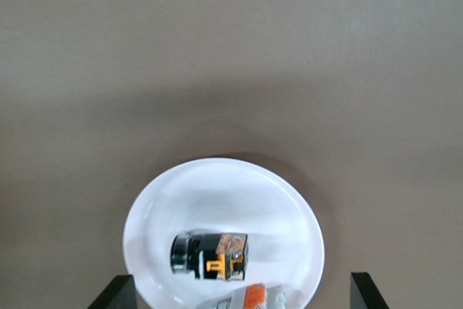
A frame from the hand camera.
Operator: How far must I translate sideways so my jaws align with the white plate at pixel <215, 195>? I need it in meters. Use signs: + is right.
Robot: -0.034
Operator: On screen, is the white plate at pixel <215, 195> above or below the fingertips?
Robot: above
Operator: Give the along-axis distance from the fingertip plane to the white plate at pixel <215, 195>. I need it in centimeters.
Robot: 16.9
